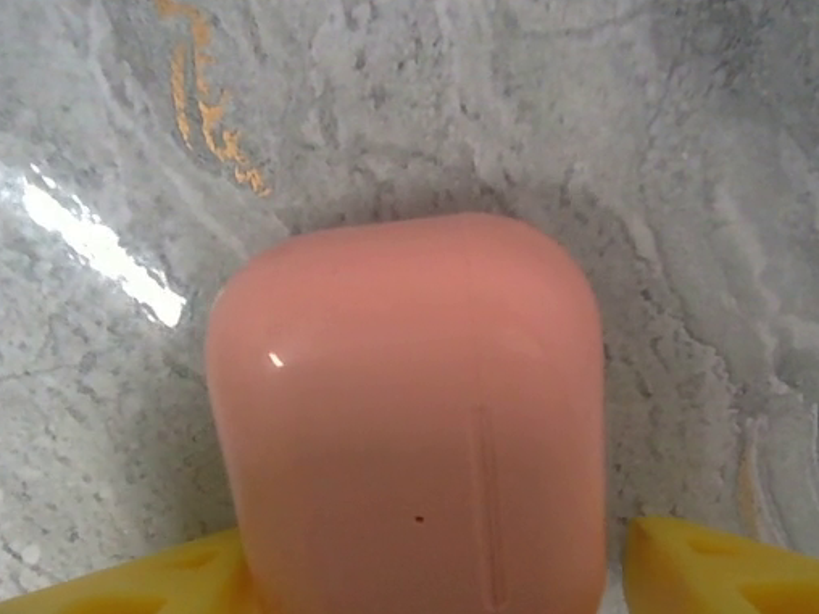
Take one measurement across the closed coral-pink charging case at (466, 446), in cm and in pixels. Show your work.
Actual size ~ 4.2 cm
Endpoints: (227, 468), (604, 434)
Apparent size = sqrt((604 - 227)**2 + (468 - 434)**2) = 379 px
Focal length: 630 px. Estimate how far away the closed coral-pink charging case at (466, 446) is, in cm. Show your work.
Distance = focal length * actual size / apparent size = 630 * 4.2 / 379 = 7.0 cm
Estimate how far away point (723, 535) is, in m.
0.082
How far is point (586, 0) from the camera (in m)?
0.072
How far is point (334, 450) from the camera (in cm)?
6.5
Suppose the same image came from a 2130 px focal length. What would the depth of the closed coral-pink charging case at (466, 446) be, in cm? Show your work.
Distance = focal length * actual size / apparent size = 2130 * 4.2 / 379 = 23.6 cm
